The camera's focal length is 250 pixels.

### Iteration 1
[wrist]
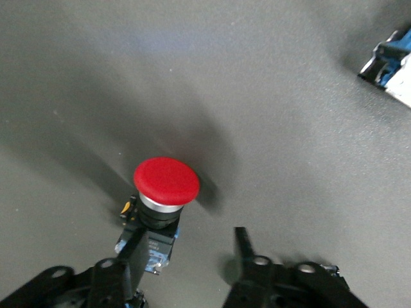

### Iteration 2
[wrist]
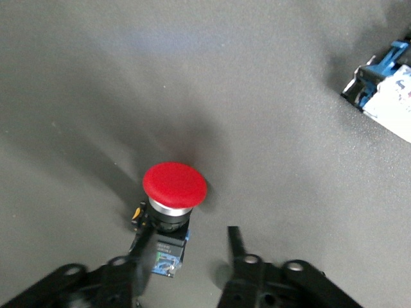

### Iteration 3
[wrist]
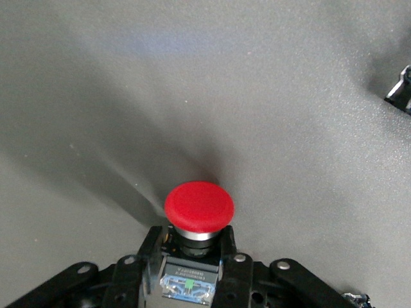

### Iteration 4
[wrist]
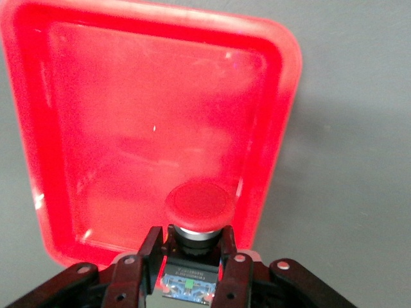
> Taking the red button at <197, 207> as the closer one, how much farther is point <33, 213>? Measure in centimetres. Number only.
21.0
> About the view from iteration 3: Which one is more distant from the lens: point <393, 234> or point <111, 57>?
point <393, 234>
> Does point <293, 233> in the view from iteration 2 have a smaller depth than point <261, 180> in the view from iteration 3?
no
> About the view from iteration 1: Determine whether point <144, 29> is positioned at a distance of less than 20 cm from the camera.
yes
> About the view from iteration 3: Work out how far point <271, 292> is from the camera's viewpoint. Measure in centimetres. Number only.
10.5
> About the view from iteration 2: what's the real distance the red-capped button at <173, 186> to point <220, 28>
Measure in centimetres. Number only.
8.9
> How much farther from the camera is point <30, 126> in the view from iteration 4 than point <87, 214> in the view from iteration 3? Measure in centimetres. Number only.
8.4
